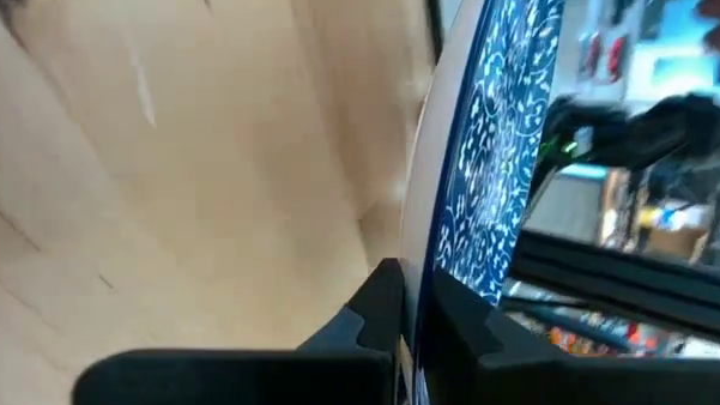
**Say how much deeper the surface at column 360, row 273 sits than the surface at column 449, row 174. I need it in cm.**
15.9

**which one closer to camera, the surface at column 356, row 231 or the surface at column 379, row 388?**
surface at column 379, row 388

**Which is the more faraway one, the surface at column 146, row 94 or the surface at column 330, row 247?**
surface at column 330, row 247

**What's the range from the camera to the surface at column 352, row 264 in cm?**
22.8

**What is the distance between the surface at column 449, row 174 and the surface at column 356, row 231, measured point to point in cm?**
15.1

